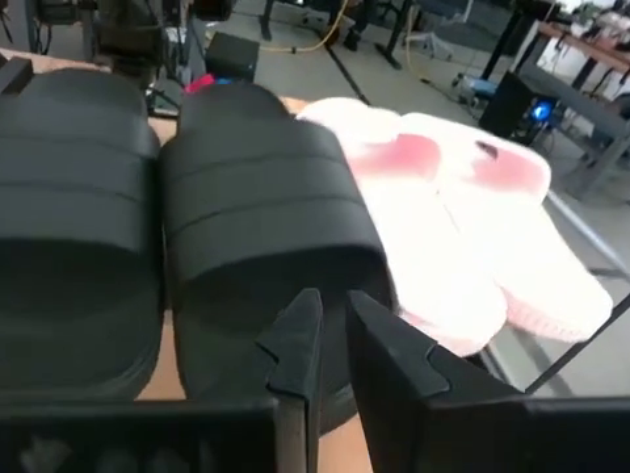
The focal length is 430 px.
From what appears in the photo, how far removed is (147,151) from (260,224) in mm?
74

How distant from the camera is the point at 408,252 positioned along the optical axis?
9.65 inches

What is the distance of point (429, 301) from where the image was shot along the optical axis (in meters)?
0.210

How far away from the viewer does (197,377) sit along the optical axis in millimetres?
158

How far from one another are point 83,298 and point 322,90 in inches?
126.93

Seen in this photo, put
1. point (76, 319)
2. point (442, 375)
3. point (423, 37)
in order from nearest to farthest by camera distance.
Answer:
point (442, 375)
point (76, 319)
point (423, 37)

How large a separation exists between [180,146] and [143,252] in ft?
0.179

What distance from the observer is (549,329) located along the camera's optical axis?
0.774 feet

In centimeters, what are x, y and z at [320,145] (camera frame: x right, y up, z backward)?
(0.3, 4.3, -20.5)

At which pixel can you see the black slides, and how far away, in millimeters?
(147, 197), 190 millimeters

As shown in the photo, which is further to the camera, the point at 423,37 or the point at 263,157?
the point at 423,37

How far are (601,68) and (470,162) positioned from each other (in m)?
3.745

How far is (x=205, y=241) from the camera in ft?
0.549

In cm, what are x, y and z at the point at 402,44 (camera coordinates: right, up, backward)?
(88.9, 196.5, -440.0)

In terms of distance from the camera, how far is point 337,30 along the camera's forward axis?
4272 mm

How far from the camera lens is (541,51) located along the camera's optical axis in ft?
11.133

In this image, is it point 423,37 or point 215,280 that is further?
point 423,37

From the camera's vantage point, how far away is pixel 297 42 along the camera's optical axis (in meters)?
3.899
